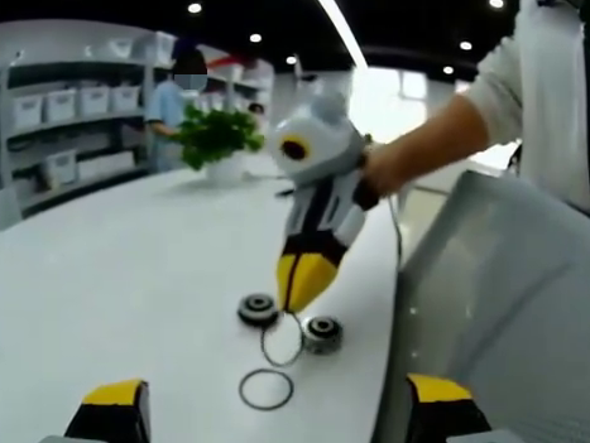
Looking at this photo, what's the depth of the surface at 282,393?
Approximately 183 millimetres.
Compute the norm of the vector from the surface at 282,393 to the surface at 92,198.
approx 1048 millimetres
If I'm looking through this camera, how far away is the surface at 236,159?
Approximately 932 millimetres.
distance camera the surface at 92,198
Maybe 840 millimetres.
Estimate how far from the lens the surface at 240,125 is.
Estimated at 878 millimetres.
